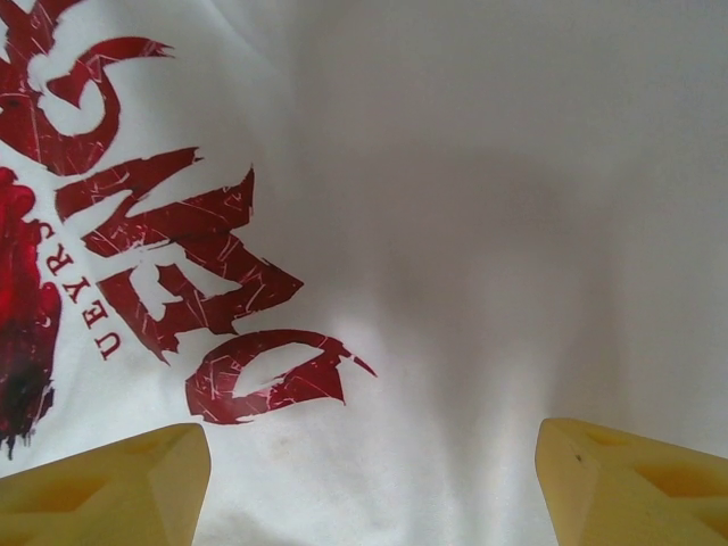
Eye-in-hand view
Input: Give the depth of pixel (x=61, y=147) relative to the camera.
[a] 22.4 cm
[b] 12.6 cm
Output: b
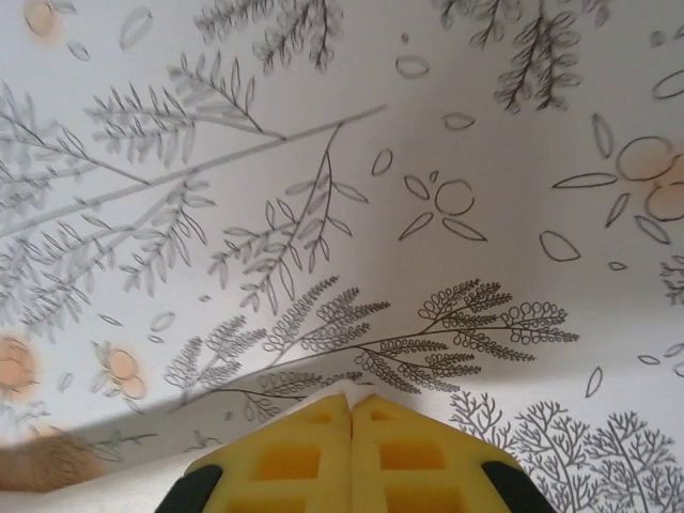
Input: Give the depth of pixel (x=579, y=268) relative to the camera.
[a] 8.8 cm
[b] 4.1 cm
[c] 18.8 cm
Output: a
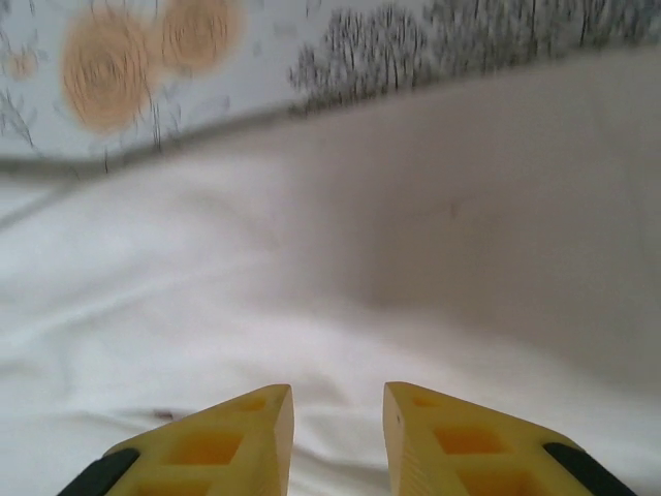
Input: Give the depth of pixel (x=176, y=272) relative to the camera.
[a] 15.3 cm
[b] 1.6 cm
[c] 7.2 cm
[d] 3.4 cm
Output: a
